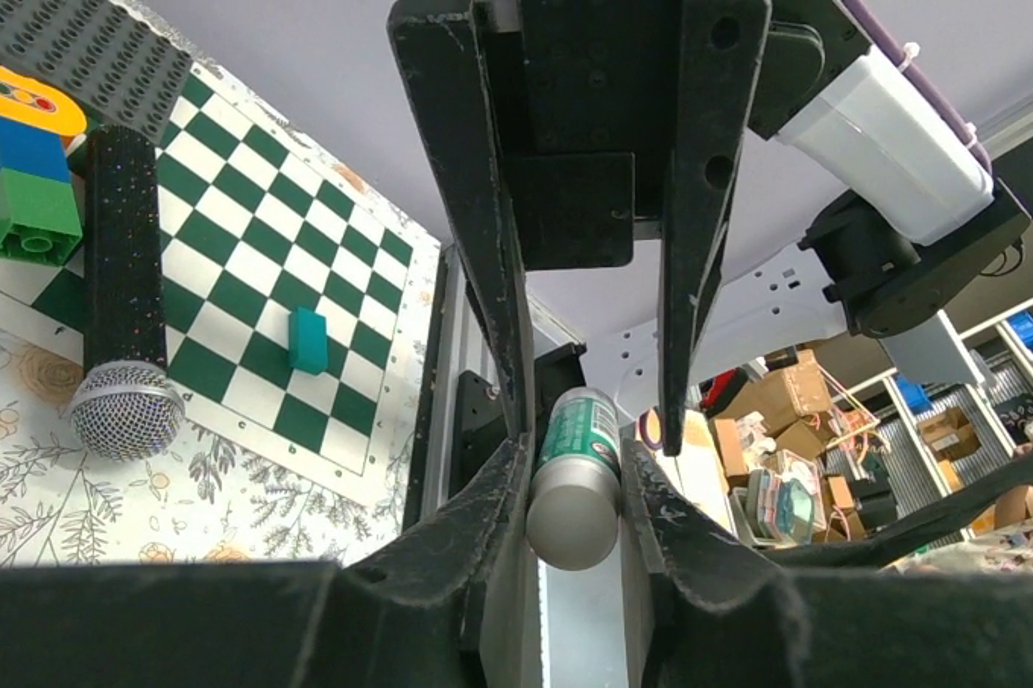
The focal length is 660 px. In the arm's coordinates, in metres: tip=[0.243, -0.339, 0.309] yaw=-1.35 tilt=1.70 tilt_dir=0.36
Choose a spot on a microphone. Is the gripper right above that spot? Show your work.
Microphone: at (128, 403)
Going straight down, the gripper lands at: (575, 453)
Gap right in the image: about -0.068 m
Gap up in the image: about 0.140 m
Image right, in the arm's axes = (cos(yaw), sin(yaw)) = (cos(-1.35), sin(-1.35)) = (0.219, -0.976)
Image up, in the arm's axes = (-sin(yaw), cos(yaw)) = (0.976, 0.219)
Move = gap right * image right + gap up * image up = -0.068 * (0.219, -0.976) + 0.140 * (0.976, 0.219) = (0.122, 0.097) m
Target = tip + move = (0.243, -0.339) + (0.122, 0.097) = (0.365, -0.242) m
Distance to move = sqrt(0.122^2 + 0.097^2) = 0.156 m
Lined up (within 0.02 m)? 0.156 >= 0.02, so no
